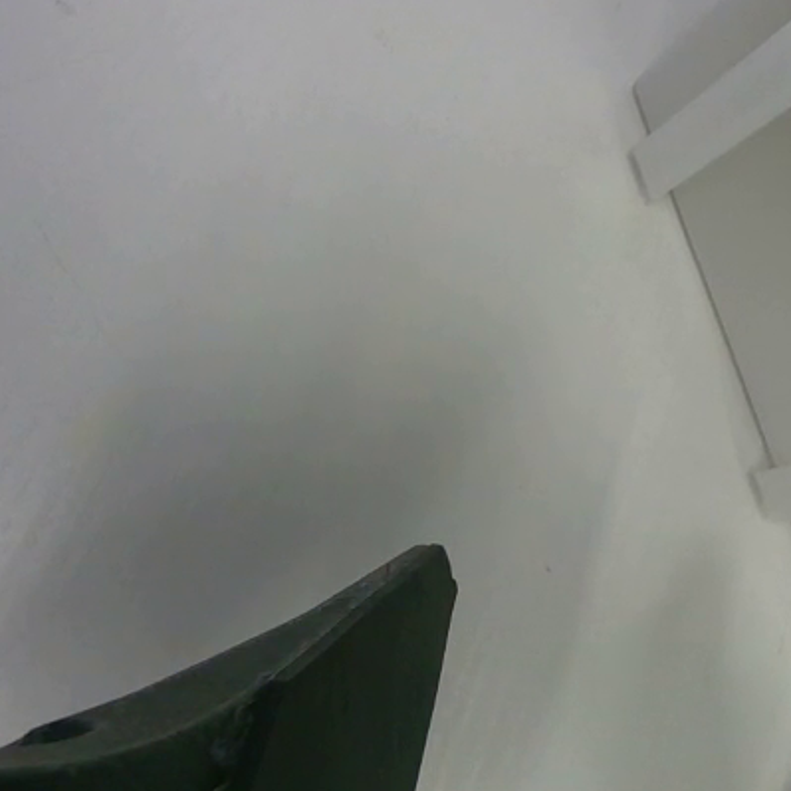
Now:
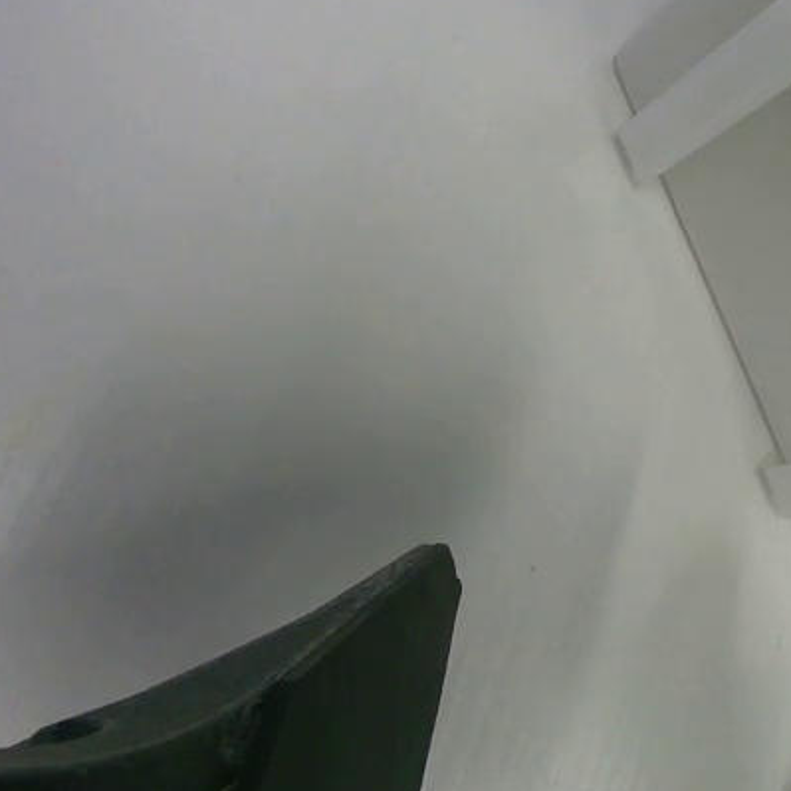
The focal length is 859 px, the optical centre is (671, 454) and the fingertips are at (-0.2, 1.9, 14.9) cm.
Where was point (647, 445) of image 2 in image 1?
[645, 450]
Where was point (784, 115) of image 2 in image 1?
[786, 137]
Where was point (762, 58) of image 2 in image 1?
[768, 85]
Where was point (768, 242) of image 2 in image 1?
[769, 258]
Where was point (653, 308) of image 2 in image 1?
[659, 319]
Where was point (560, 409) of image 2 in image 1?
[568, 415]
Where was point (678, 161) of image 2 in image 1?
[687, 178]
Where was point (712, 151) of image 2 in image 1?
[719, 170]
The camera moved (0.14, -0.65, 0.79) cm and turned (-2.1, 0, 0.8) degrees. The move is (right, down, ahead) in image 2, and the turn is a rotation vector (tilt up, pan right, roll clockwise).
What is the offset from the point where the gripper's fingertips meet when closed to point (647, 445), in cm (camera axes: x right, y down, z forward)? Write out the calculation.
In image 1: (645, 450)
Lens distortion: small
Corrected for the turn = (645, 450) rotated by (2.1, 0, -0.8) degrees = (645, 419)
Disparity in y = 419 − 445 = -26 px
Pixels from centre = 419 − 454 = -35 px
Depth = (focal length × move down − pixels from centre × move ahead) ÷ disparity = (859 × (-0.65) − (-35) × 0.79) ÷ (-26) = (-558.35 − (-27.65)) ÷ (-26) = -530.7 ÷ (-26) = 20.4 cm
Right of the camera = (x − centre x) × depth ÷ focal length = (647 − 671) × 20.4 ÷ 859 = -0.6 cm
Down from the camera = (y − centre y) × depth ÷ focal length = (445 − 454) × 20.4 ÷ 859 = -0.2 cm
Offset = (right, down, depth) − fingertips = (-0.6, -0.2, 20.4) − (-0.2, 1.9, 14.9) = (-0.4, -2.1, 5.5) cm
Between the fingers? no
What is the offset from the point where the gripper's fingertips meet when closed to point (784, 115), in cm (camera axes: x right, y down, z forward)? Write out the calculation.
In image 1: (786, 137)
Lens distortion: small
Corrected for the turn = (786, 137) rotated by (2.1, 0, -0.8) degrees = (783, 99)
Disparity in y = 99 − 115 = -16 px
Pixels from centre = 99 − 454 = -355 px
Depth = (focal length × move down − pixels from centre × move ahead) ÷ disparity = (859 × (-0.65) − (-355) × 0.79) ÷ (-16) = (-558.35 − (-280.45)) ÷ (-16) = -277.9 ÷ (-16) = 17.4 cm
Right of the camera = (x − centre x) × depth ÷ focal length = (784 − 671) × 17.4 ÷ 859 = 2.3 cm
Down from the camera = (y − centre y) × depth ÷ focal length = (115 − 454) × 17.4 ÷ 859 = -6.9 cm
Offset = (right, down, depth) − fingertips = (2.3, -6.9, 17.4) − (-0.2, 1.9, 14.9) = (2.5, -8.8, 2.5) cm
Between the fingers? no
